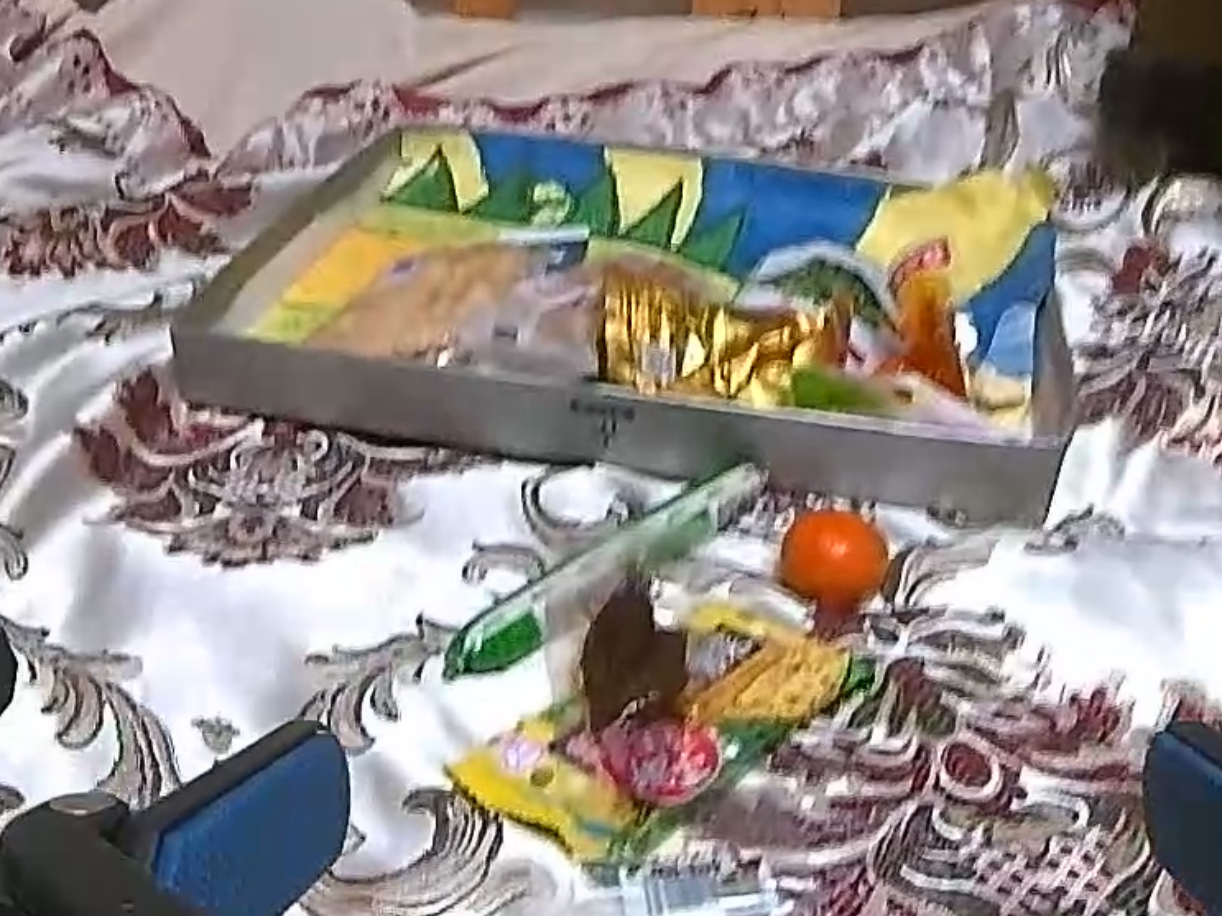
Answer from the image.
Assuming the small orange ball located at (828, 559) stays put, should the snack-filled tray located at (864, 336) be carried down or up in the picture to reach it?

Down.

Estimate the width of the small orange ball located at (828, 559): is it above 0.08 m? (Y/N)

N.

